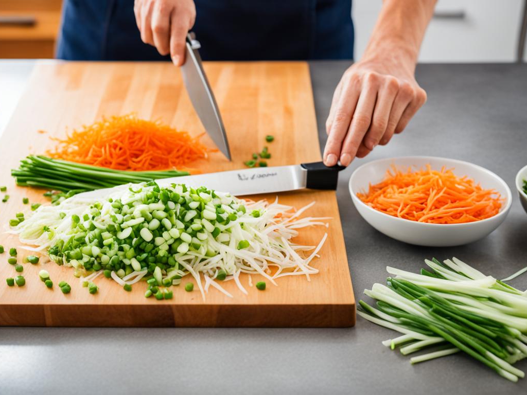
Q1. Based on this photo, what's the distance between the bundle of green onion at (78, 175) and the knife at (254, 180)? Give it in inches.
A1. approximately 7.6 inches

Q2. Based on this photo, what's the distance between the shredded carrot pile at (129, 146) and the white ceramic bowl at (424, 228)? Give it in inches.
A2. approximately 14.3 inches

Q3. Based on this photo, what's the distance between the chopped green onion pile at (172, 237) and the spot at (450, 130)? Give it in inches.
A3. approximately 18.6 inches

Q4. Based on this photo, what's the distance between the spot at (220, 64) and the spot at (64, 278)? Give it in inches.
A4. approximately 21.9 inches

Q5. Depth of the shredded carrot pile at (129, 146) from the viewer? Give it in inches.
A5. approximately 45.3 inches

